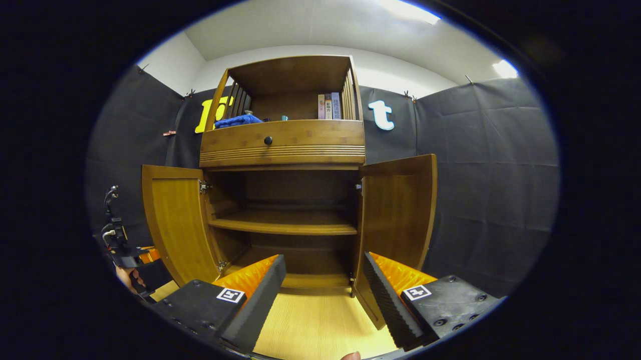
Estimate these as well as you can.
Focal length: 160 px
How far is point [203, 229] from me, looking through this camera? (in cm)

roughly 40.6 centimetres

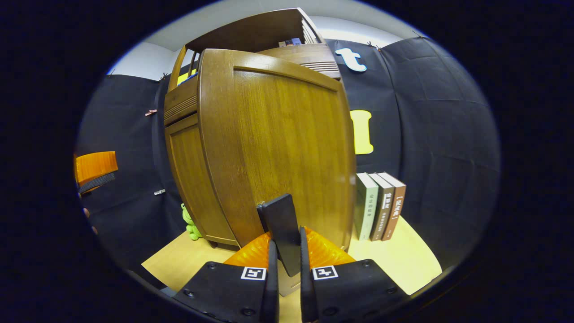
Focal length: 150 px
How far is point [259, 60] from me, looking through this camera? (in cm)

roughly 11.7 centimetres

